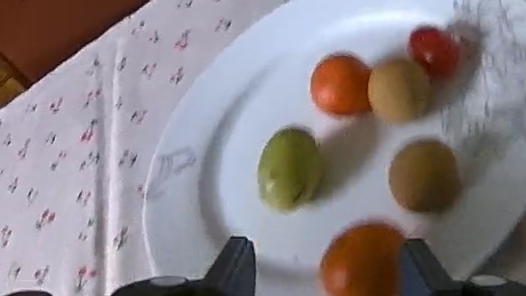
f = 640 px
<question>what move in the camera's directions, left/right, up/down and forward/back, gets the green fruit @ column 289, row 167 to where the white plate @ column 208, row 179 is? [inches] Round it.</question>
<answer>2 inches to the left, 0 inches down and 2 inches forward</answer>
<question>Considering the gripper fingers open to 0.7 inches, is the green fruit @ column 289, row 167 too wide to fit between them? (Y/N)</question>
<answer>Y</answer>
